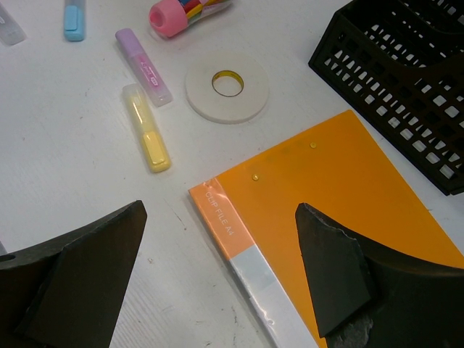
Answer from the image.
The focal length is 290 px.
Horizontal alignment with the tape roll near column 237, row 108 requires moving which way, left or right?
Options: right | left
right
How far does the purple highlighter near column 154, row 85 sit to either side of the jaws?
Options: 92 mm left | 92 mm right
92 mm left
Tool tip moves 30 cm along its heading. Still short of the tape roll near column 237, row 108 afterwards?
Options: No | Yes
No
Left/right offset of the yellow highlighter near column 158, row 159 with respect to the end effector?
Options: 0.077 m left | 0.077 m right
0.077 m left
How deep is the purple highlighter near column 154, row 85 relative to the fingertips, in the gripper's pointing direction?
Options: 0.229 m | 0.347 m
0.229 m
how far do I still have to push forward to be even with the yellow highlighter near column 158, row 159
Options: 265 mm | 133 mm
133 mm
